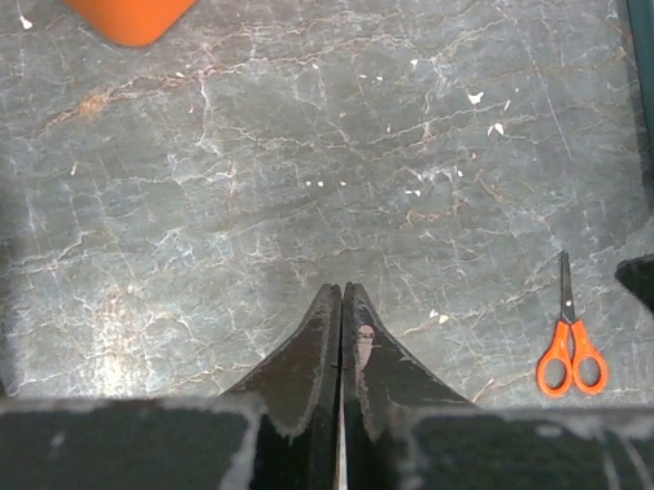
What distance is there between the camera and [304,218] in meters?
0.331

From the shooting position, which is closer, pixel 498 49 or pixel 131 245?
pixel 131 245

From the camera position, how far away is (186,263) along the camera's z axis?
12.45 inches

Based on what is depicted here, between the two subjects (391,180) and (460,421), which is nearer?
(460,421)

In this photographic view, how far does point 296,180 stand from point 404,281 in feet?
0.291

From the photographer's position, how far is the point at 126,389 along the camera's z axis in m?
0.306

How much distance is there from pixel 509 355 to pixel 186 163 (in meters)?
0.227

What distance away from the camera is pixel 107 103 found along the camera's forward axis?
31.5 centimetres

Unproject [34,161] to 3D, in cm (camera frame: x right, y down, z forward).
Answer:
(-15.7, -4.5, 30.6)

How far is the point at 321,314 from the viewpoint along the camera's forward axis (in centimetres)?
11.9

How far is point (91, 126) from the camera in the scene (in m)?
0.312

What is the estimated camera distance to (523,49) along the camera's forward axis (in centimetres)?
36.7

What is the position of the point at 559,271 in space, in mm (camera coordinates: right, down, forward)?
(152, 17, 360)

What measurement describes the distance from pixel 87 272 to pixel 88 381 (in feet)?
0.189

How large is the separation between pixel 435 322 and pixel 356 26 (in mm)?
190

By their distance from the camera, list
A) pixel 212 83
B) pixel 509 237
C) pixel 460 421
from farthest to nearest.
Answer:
pixel 509 237 > pixel 212 83 > pixel 460 421

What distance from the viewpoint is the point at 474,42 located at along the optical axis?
36.0cm

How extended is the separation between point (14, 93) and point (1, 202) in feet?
0.196

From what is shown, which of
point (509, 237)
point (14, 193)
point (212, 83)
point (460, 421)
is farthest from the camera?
point (509, 237)

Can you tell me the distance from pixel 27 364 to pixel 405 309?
0.681 feet

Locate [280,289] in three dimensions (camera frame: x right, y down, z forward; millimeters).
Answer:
(-26, 25, 325)

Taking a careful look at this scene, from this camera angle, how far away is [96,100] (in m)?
0.314

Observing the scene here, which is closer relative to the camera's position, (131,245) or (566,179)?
(131,245)
